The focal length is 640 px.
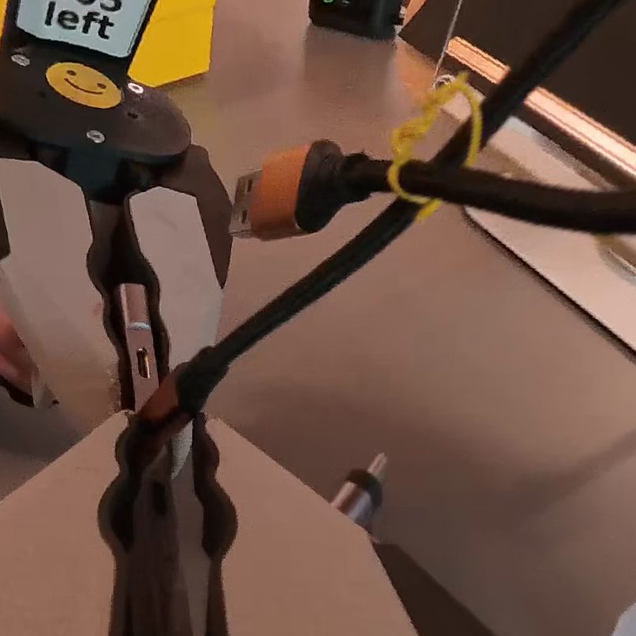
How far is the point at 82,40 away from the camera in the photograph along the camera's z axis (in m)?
0.237

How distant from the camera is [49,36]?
232mm

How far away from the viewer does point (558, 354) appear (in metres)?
0.406

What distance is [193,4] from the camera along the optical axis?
22.39 inches

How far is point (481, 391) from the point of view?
0.380 m

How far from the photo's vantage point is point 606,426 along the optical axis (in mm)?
371

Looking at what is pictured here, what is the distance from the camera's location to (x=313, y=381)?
1.223 ft

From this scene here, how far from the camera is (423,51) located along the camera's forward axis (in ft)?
1.464

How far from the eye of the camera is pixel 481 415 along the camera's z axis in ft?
1.204
